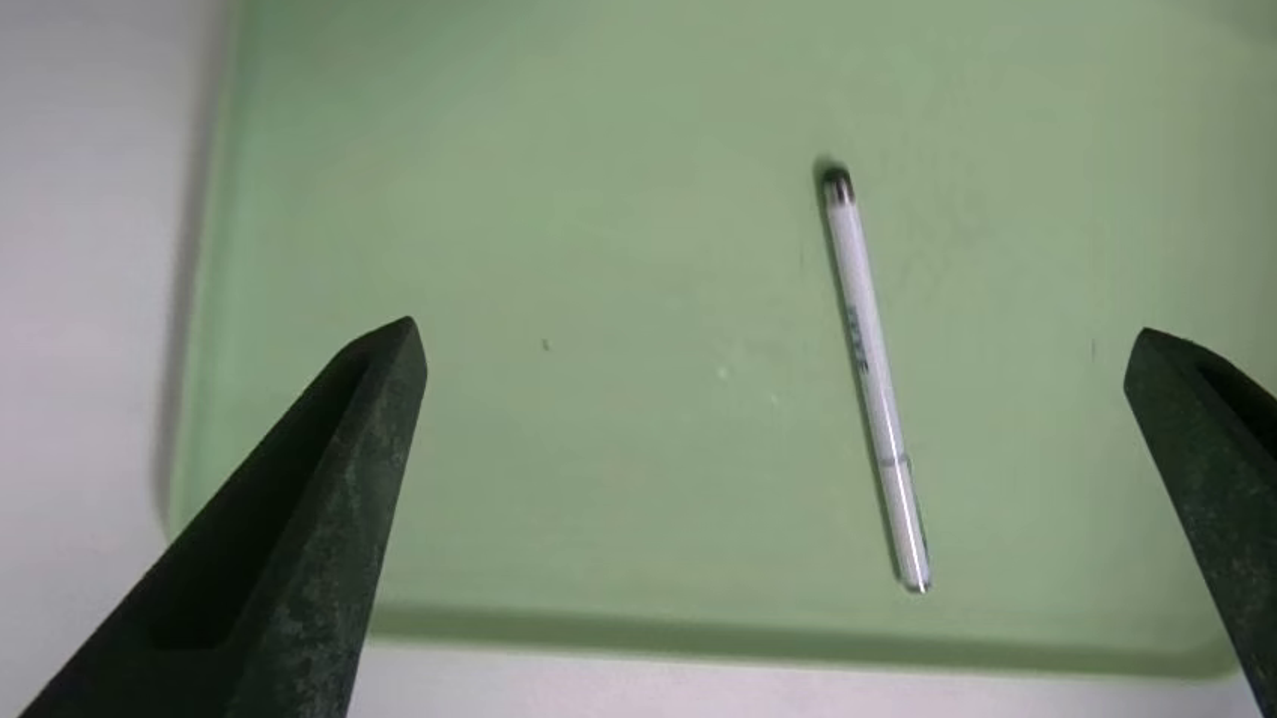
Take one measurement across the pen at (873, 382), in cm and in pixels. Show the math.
True span ~ 14.4 cm
Endpoints: (829, 162), (916, 593)
Apparent span = sqrt((916 - 829)**2 + (593 - 162)**2) = 440 px
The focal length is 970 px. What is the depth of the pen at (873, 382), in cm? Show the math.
Depth = focal length * true span / apparent span = 970 * 14.4 / 440 = 31.7 cm
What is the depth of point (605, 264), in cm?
27.4
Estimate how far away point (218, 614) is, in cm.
7.9
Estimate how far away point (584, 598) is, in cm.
29.1
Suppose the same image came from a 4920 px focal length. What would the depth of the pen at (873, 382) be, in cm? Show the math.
Depth = focal length * true span / apparent span = 4920 * 14.4 / 440 = 161.0 cm
